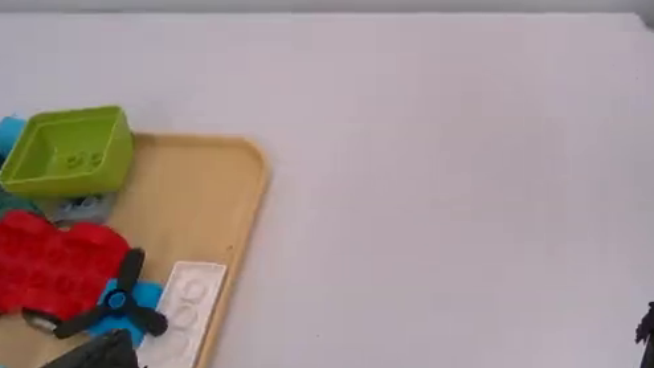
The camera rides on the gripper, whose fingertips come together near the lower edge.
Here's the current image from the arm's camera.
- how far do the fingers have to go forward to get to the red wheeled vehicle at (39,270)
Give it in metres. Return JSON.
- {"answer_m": 0.169}
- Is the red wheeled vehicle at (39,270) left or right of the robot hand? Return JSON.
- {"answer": "left"}
